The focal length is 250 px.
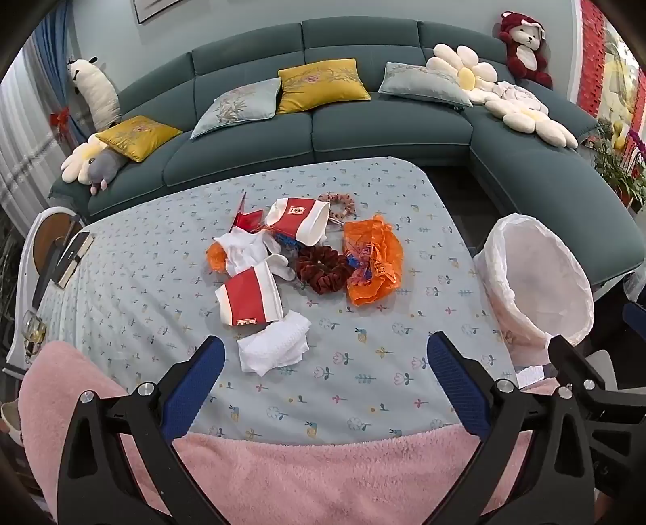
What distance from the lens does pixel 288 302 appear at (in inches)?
13.93

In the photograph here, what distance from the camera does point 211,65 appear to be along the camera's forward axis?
1063mm

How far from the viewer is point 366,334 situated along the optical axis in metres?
0.31

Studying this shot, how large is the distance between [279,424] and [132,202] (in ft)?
4.16

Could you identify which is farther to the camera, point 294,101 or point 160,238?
point 294,101

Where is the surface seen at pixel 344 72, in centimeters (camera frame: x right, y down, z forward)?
(10.2, -93.9, 96.0)

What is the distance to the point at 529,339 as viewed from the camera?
0.24 metres

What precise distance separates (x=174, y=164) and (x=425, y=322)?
115.6 centimetres

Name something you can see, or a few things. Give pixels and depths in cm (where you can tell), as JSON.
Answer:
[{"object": "teal sofa", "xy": [363, 129], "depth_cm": 86.7}, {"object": "orange plastic bag", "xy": [374, 263], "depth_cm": 35.4}, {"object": "pale blue flowered cloth", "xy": [363, 384], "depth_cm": 26.8}, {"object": "book", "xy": [75, 255]}, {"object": "glass", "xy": [34, 327]}, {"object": "white liner", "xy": [537, 283], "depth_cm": 39.8}]

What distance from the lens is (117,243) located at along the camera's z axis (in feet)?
1.69

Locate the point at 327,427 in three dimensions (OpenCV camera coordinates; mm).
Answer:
(4, 189, 240)

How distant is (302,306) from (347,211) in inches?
7.86

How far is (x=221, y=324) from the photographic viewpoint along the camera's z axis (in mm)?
340

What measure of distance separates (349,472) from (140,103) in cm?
210.9

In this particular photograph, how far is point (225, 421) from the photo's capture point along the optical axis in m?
0.25

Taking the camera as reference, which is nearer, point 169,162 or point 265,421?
point 265,421

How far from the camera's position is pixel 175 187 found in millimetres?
957

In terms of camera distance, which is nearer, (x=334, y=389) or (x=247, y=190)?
(x=334, y=389)
